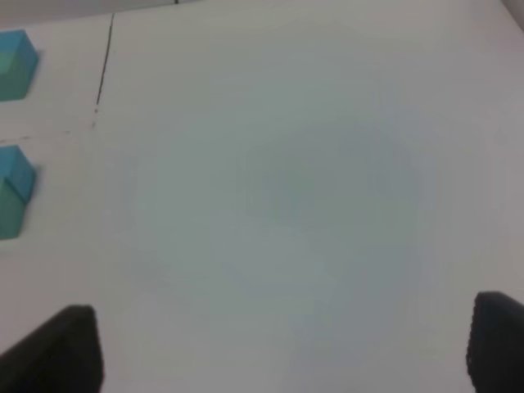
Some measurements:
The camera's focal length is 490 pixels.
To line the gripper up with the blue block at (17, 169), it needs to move 0.230 meters left.
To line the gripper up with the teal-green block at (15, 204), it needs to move 0.229 meters left.
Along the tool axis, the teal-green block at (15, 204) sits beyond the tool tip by 0.324 meters.
